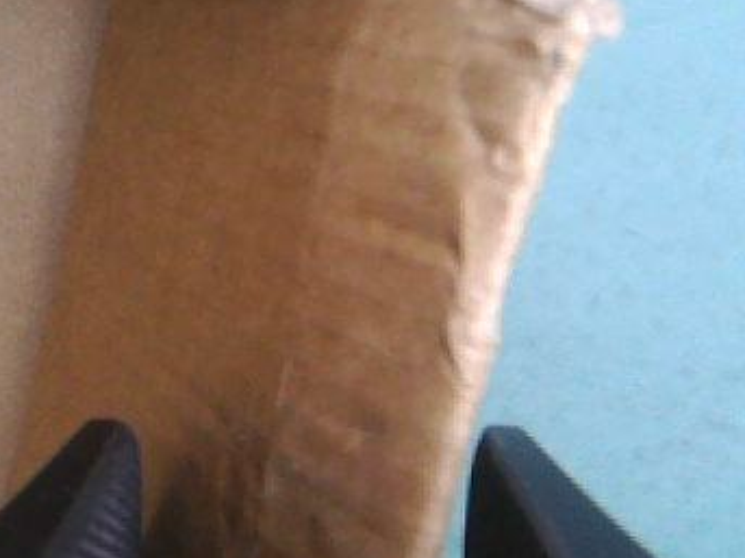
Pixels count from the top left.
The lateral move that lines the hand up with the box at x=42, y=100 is 5 centimeters to the left.
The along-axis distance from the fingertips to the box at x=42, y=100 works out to 8 centimeters.
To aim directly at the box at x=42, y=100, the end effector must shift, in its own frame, up.
